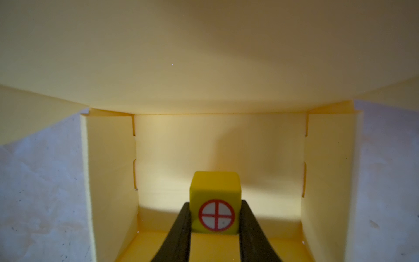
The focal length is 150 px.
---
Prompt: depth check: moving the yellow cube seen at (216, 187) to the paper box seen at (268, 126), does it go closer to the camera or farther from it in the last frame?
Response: farther

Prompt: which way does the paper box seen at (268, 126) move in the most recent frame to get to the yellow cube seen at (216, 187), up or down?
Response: down

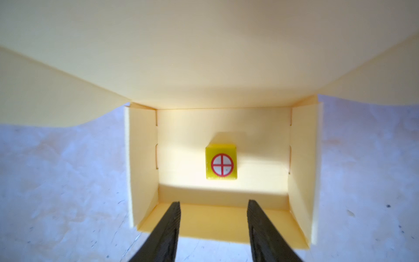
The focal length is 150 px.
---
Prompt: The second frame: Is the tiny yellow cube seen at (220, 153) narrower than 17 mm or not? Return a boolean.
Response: false

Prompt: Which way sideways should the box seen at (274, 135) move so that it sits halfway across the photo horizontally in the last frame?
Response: left

